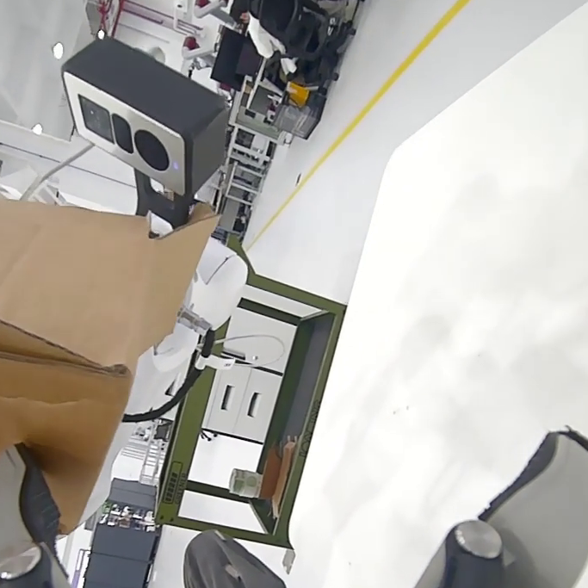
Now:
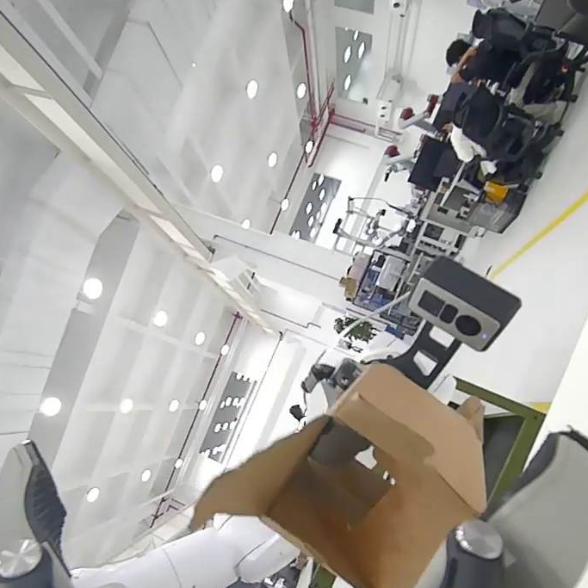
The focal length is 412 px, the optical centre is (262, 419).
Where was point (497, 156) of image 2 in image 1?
[295, 53]
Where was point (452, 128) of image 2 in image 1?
[249, 19]
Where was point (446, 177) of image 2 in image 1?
[249, 75]
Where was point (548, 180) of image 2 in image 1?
[344, 81]
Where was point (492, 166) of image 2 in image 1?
[292, 64]
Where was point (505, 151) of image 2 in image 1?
[303, 48]
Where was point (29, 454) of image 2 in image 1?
on the gripper
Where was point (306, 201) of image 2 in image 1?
hidden
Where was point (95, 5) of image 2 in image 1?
out of view
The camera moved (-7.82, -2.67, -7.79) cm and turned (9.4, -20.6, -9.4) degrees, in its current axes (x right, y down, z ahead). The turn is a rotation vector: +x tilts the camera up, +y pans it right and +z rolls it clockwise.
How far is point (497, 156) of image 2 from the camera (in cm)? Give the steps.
Match in image 1: (295, 53)
Lens distortion: too large to triangulate
Estimated depth ≈ 267.4 cm
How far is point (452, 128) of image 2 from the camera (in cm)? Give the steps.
Match in image 1: (249, 19)
Lens distortion: too large to triangulate
Estimated depth ≈ 272.7 cm
